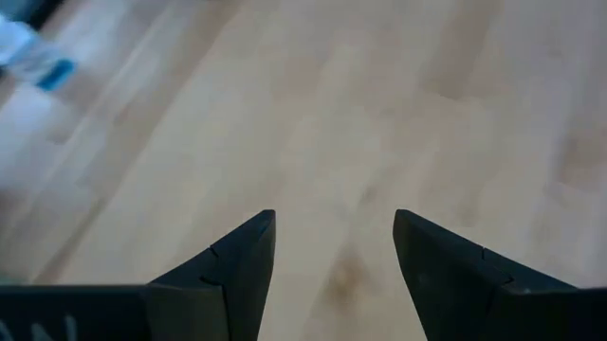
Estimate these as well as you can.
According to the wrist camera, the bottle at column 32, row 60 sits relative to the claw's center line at 2.3 inches up.
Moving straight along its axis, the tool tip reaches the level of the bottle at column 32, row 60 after 10.3 inches.
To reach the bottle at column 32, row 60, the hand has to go left.
